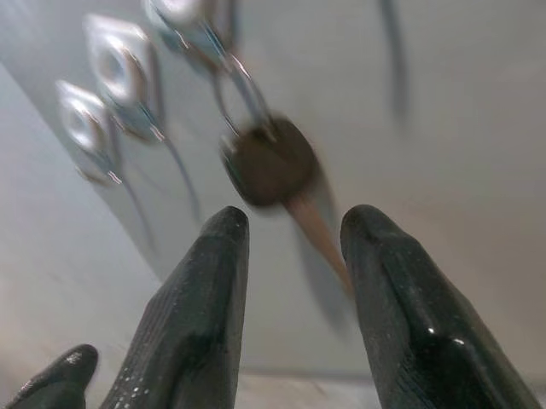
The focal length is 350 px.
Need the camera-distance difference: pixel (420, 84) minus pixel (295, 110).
-1.1 inches, approximately.
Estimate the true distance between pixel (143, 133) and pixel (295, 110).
About 4.0 inches.
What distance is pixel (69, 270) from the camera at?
Somewhere near 16.0 inches.
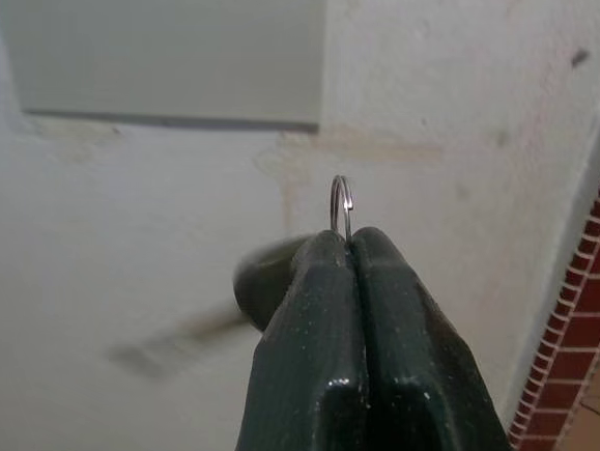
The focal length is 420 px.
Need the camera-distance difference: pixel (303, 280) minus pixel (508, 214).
-13.5 inches, approximately.
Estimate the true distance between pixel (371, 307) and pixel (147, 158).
About 15.9 inches.
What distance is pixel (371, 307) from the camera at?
Somewhere near 2.7 inches.
